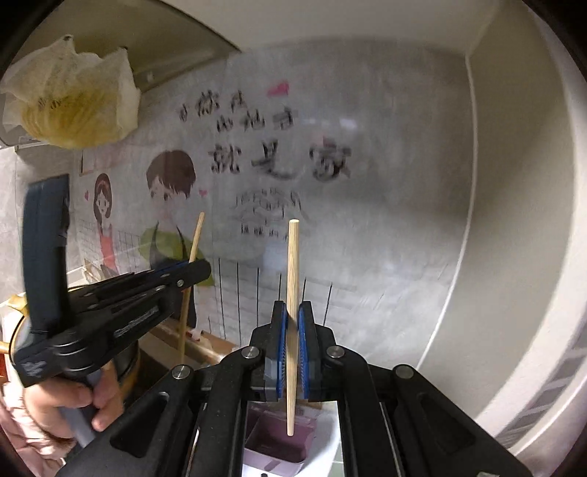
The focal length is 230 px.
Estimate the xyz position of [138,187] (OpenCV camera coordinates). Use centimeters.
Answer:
(-37.1, -14.8, 43.7)

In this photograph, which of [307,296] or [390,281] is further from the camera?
[307,296]

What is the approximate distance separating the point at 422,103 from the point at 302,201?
0.225 metres

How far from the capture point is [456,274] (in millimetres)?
256

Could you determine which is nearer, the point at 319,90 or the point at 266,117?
the point at 319,90

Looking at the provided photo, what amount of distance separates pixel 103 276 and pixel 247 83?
2.842 ft

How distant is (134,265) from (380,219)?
619mm

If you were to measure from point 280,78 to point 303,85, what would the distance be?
0.040m

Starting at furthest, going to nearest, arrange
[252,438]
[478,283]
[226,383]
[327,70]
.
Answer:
[252,438], [327,70], [478,283], [226,383]

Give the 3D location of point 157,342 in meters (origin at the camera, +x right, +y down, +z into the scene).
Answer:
(-0.393, 0.274, 0.531)

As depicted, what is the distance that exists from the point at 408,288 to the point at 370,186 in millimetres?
153

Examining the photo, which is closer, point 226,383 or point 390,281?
point 226,383

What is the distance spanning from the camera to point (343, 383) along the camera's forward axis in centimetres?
6.3

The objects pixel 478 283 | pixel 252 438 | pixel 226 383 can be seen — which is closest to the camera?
pixel 226 383

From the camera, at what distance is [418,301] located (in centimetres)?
28.8

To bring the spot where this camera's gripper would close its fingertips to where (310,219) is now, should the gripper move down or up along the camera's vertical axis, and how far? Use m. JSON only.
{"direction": "up", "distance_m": 0.078}

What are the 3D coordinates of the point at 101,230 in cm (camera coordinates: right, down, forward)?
(-67.0, -6.3, 57.8)

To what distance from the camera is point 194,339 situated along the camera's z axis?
49.7 cm

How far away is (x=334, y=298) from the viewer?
0.334m

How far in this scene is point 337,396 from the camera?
65 millimetres

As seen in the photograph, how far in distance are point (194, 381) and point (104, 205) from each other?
30.03 inches

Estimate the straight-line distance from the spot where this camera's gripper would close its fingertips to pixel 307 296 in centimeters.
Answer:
22.4

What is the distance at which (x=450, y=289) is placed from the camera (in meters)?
0.265

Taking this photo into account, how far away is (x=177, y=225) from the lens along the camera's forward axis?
0.413 meters

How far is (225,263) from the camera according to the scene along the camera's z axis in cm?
39.0

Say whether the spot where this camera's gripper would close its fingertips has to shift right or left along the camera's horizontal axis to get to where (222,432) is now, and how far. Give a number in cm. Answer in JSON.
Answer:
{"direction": "left", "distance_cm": 1.9}

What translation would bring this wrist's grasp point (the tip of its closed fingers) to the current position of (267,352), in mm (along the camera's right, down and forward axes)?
(-11, 3, -50)
